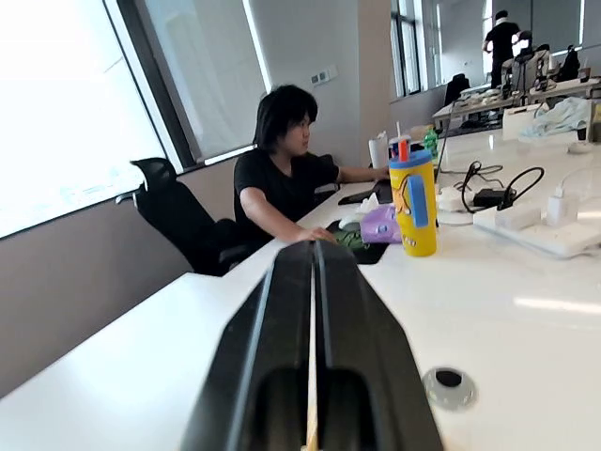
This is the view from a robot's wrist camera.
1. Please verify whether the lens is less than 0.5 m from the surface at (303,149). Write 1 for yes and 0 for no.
0
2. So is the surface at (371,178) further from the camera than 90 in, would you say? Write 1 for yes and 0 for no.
0
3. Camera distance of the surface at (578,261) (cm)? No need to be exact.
Roughly 47 cm from the viewpoint.
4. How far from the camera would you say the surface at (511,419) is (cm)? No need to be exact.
Roughly 28 cm.
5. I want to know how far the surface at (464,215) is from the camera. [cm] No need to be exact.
Estimated at 73 cm.
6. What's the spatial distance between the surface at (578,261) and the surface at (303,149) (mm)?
The distance is about 854 mm.
